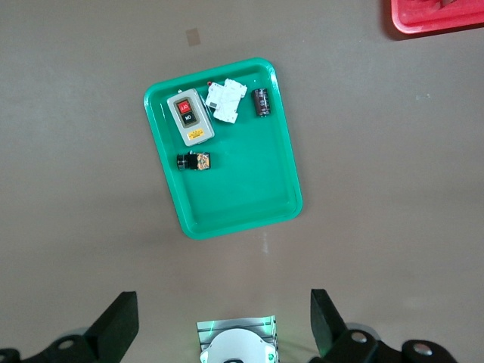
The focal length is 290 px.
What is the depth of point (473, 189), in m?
0.631
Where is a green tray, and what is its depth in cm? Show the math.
Position in the image: (249, 189)
Opposite edges: (205, 70), (242, 230)
Size in pixels = √((242 - 205)² + (230 - 70)²) = 164 px
True size ≈ 33.2 cm
Distance from the camera = focal length × true size / size in pixels = 290 × 33.2 / 164 = 58.7 cm
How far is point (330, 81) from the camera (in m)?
0.585
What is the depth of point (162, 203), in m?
0.644
